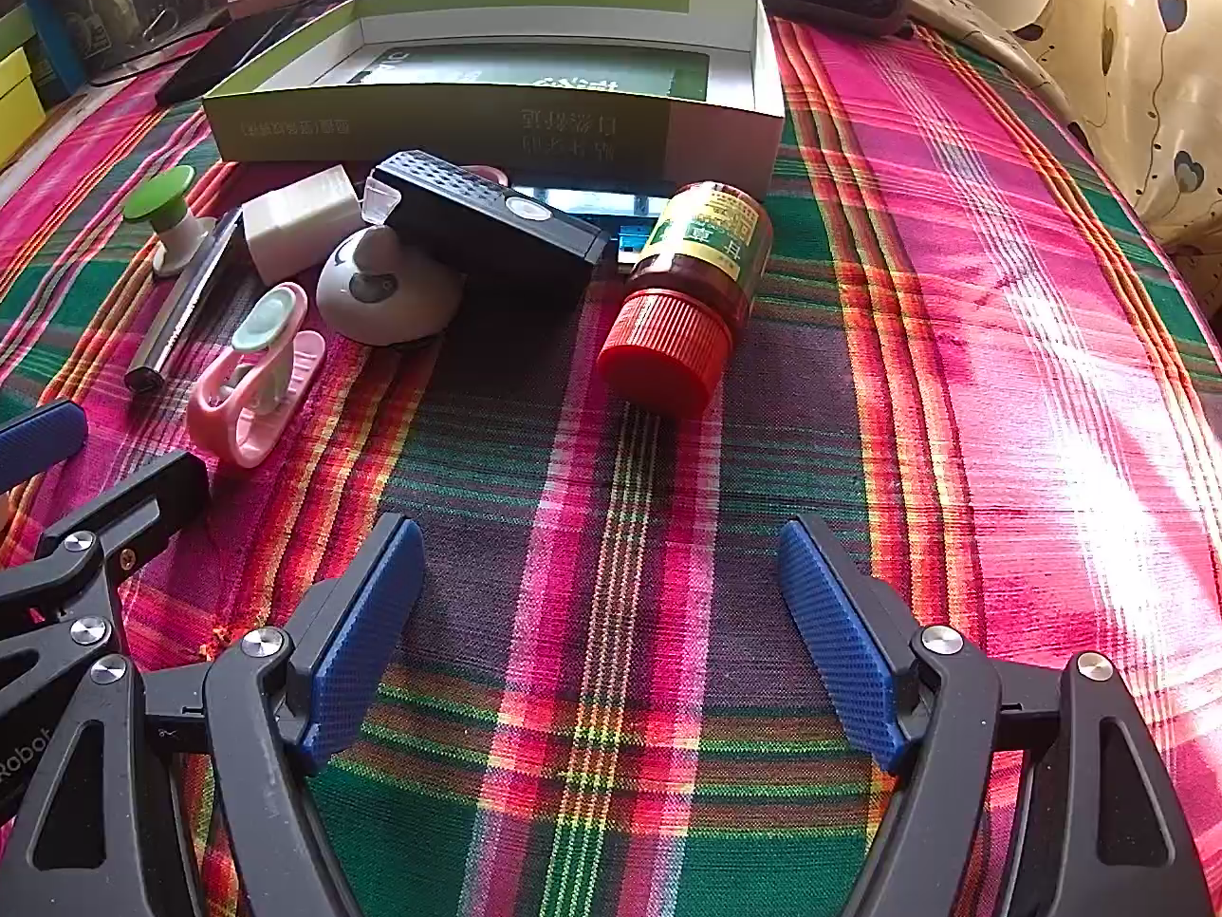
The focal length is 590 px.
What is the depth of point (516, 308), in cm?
16.4
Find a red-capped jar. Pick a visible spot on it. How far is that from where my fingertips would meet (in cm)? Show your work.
Where the fingertips would meet: at (600, 533), depth ≈ 12.9 cm
Red-capped jar: at (692, 290), depth ≈ 12.8 cm
Forward = object depth - fingertip depth = 12.8 - 12.9 = -0.1 cm
Right of the fingertips ≈ 2.0 cm
Down from the fingertips ≈ -5.5 cm
Straight-line distance = √(forward² + right² + down²) = √((-0.1)² + 2.0² + (-5.5)²) = 5.9 cm
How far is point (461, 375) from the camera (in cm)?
15.0
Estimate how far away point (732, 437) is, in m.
0.138
